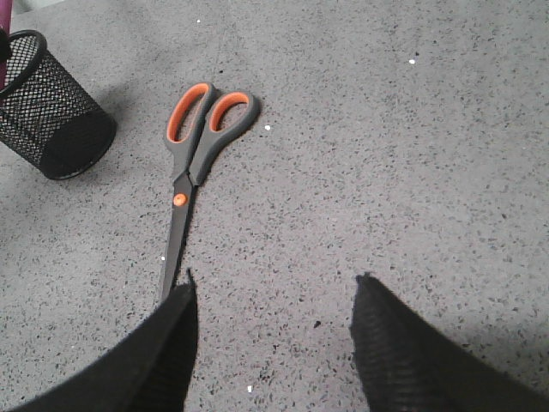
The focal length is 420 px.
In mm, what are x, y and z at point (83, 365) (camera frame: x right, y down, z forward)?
(-124, 107, 271)

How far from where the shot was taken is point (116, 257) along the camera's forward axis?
1.024ft

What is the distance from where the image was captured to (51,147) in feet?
1.184

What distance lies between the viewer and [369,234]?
255 millimetres

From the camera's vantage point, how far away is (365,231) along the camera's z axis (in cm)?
25.7

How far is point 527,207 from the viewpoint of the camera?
0.233 metres

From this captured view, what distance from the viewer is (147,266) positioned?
297 millimetres

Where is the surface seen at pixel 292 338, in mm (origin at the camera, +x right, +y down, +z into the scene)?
(8, 79, 236)

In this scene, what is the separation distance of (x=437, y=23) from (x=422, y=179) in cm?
15.1

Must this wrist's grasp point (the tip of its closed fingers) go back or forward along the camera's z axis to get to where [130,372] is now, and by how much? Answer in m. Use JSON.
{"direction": "back", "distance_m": 0.045}

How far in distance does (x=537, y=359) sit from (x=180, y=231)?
8.72 inches

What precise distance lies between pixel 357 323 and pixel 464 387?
4.8cm

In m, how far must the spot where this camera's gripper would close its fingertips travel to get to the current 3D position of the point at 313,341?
0.125

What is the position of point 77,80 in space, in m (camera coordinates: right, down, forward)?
(-0.224, -0.131, 0.475)

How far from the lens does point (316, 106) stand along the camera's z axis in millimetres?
331

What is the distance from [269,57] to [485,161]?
0.701ft

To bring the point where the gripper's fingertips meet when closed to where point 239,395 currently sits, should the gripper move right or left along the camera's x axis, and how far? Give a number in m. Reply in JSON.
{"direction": "left", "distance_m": 0.021}

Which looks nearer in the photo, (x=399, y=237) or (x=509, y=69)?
(x=399, y=237)

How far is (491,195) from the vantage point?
24.3cm

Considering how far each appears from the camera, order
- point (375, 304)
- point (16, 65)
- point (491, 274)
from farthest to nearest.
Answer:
point (16, 65) → point (491, 274) → point (375, 304)

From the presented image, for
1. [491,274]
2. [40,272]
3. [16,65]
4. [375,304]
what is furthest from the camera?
[16,65]

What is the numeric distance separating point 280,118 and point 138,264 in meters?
0.155

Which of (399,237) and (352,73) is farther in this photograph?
(352,73)

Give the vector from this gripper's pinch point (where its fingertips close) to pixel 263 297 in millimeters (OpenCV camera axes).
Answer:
(-9, 29, 138)

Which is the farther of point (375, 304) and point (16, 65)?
point (16, 65)

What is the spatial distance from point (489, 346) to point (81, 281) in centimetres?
26.8

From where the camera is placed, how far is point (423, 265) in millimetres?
234
